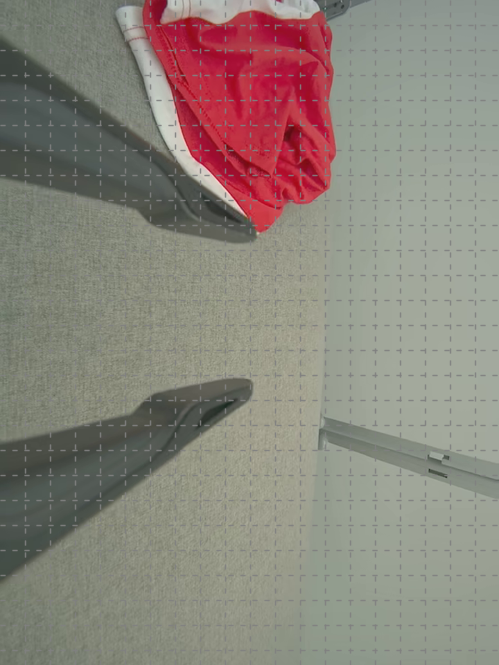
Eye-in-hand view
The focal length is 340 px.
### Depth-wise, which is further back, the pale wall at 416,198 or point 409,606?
Point 409,606.

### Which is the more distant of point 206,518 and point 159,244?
Point 206,518.

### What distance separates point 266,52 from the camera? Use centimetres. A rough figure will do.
Approx. 23 centimetres.

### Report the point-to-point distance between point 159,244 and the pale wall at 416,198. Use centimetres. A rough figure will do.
Approx. 59 centimetres.

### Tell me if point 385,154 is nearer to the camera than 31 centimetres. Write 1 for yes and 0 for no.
0

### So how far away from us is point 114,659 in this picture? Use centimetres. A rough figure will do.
Approx. 24 centimetres.

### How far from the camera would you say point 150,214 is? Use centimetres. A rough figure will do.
Approx. 8 centimetres.

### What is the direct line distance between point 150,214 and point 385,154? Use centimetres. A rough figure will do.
Approx. 73 centimetres.

